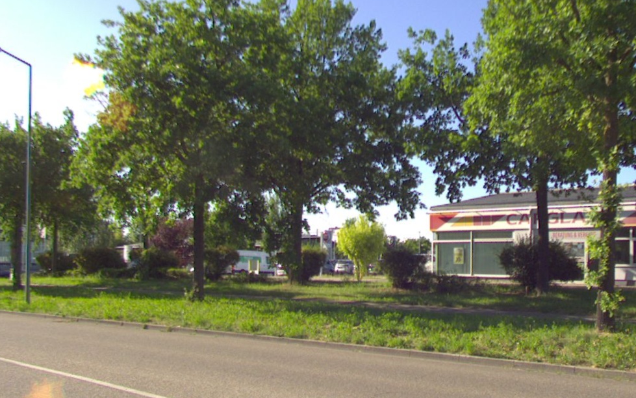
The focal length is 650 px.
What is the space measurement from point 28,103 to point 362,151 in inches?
490

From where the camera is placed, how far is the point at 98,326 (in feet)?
58.9

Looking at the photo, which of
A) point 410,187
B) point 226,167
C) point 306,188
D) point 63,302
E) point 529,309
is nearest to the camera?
point 226,167

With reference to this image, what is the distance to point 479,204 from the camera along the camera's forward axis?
36338 mm

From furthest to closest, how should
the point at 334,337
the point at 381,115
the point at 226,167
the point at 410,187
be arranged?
the point at 410,187, the point at 381,115, the point at 226,167, the point at 334,337

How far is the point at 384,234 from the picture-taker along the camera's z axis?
137ft

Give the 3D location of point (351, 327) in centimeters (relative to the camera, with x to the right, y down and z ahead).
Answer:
(77, 278, 1423)

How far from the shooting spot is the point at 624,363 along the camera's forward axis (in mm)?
9493

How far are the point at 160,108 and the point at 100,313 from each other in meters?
6.24

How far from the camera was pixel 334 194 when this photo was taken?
31.1m

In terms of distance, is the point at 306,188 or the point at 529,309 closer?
the point at 529,309

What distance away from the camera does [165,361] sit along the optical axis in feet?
35.0

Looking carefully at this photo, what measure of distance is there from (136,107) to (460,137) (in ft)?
31.5

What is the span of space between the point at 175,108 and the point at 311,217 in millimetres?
4790

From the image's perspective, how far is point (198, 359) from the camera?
10.9 metres

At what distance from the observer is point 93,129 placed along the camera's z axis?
71.3ft

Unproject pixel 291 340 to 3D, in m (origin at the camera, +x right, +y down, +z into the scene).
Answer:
(-0.54, 2.87, 13.43)

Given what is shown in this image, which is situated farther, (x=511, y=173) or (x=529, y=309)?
(x=511, y=173)

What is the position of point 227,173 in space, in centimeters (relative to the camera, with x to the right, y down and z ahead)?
(-229, -61, 1678)

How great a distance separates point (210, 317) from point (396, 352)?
21.2ft

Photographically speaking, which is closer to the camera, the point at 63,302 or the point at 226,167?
the point at 226,167

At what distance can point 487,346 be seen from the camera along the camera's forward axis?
36.9 feet

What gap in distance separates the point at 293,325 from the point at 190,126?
6409 millimetres
